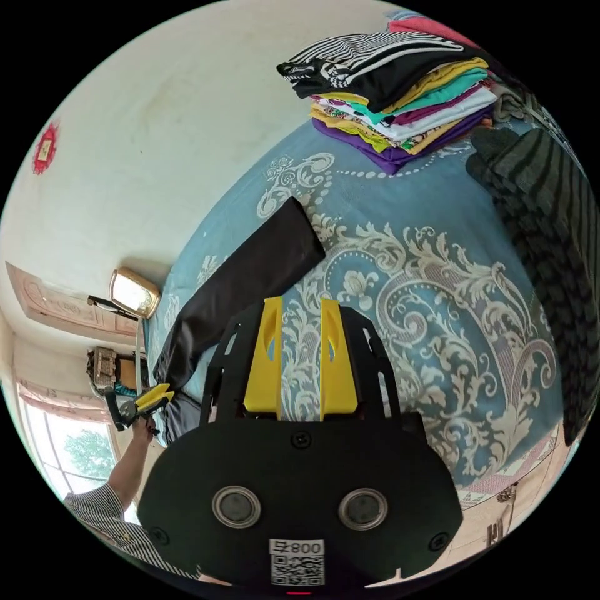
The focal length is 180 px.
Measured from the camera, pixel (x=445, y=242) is 153 millimeters away.
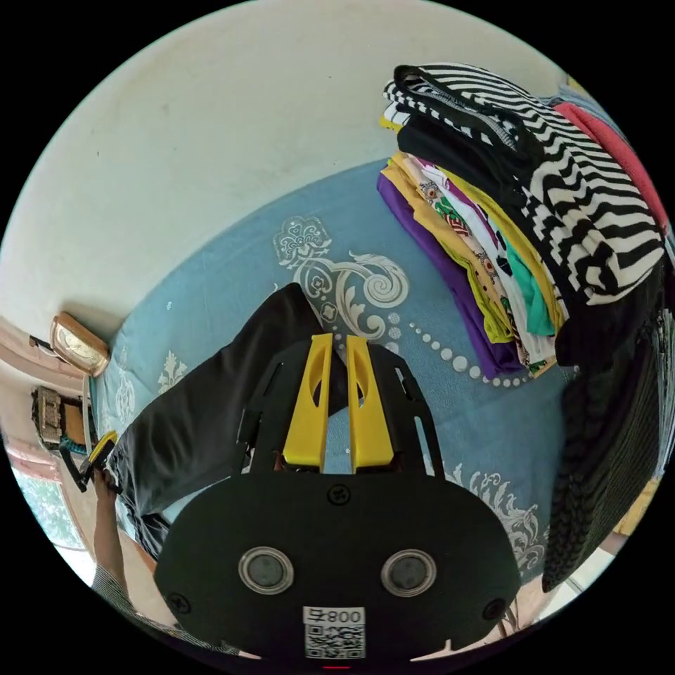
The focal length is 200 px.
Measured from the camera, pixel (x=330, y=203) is 302 millimeters away.
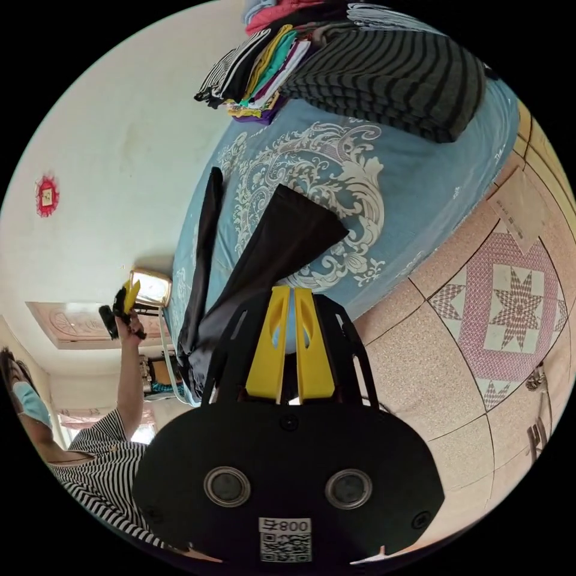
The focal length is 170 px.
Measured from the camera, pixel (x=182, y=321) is 866 millimeters away.
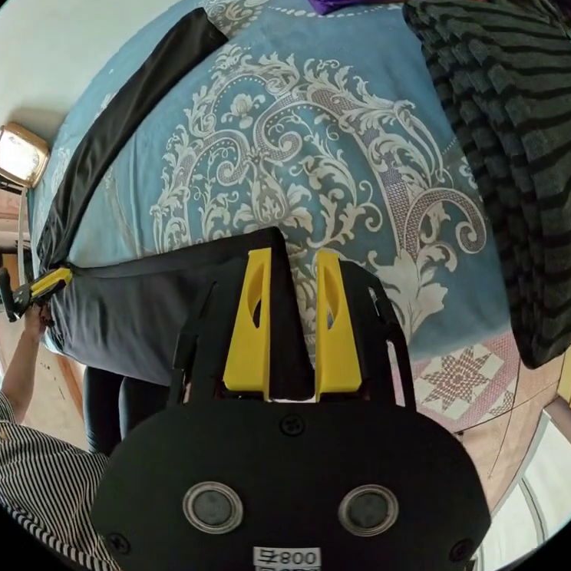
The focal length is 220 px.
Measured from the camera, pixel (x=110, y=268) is 285 millimeters away.
